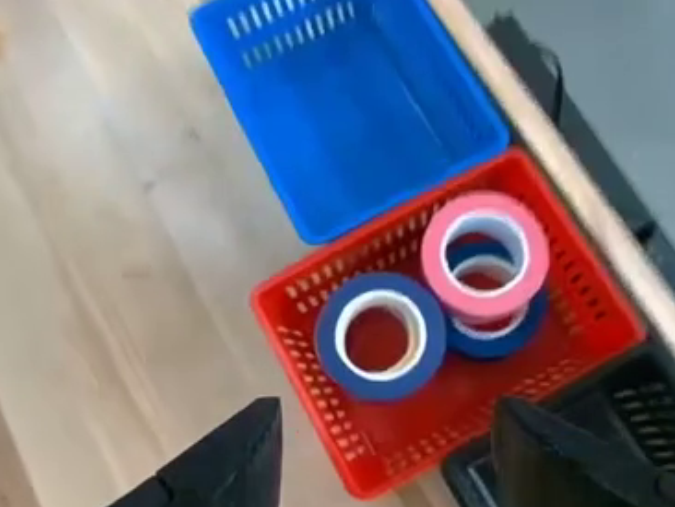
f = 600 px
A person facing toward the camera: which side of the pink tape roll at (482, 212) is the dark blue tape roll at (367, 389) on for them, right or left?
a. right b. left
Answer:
a. right
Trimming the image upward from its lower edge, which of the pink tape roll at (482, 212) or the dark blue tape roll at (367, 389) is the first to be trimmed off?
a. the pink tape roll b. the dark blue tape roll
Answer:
b. the dark blue tape roll
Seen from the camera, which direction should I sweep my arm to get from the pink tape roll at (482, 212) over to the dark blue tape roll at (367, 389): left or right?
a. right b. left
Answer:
b. left
